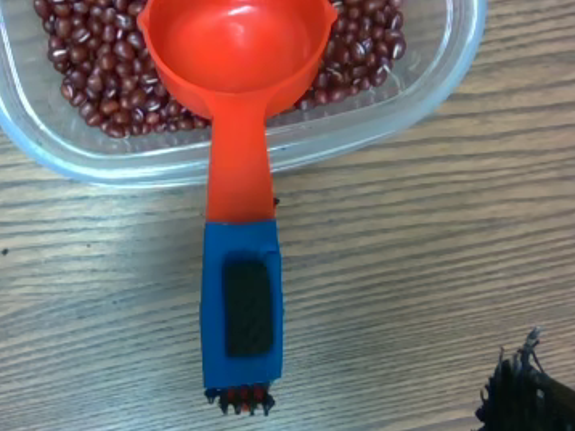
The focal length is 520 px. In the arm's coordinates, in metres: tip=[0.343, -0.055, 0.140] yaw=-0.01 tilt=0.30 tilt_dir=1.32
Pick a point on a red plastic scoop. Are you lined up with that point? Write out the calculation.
Red plastic scoop: at (235, 20)
Where the gripper would land: (224, 292)
Gap right in the image ≈ 0.007 m
Gap up in the image ≈ 0.086 m
Image right, in the arm's axes = (cos(yaw), sin(yaw)) = (cos(-0.01), sin(-0.01)) = (1.000, -0.010)
Image up, in the arm's axes = (-sin(yaw), cos(yaw)) = (0.010, 1.000)
Move = gap right * image right + gap up * image up = 0.007 * (1.000, -0.010) + 0.086 * (0.010, 1.000) = (0.008, 0.086) m
Goal = tip + move = (0.343, -0.055) + (0.008, 0.086) = (0.351, 0.031) m
Distance to move = sqrt(0.008^2 + 0.086^2) = 0.086 m
Lined up (within 0.02 m)? 0.086 >= 0.02, so no
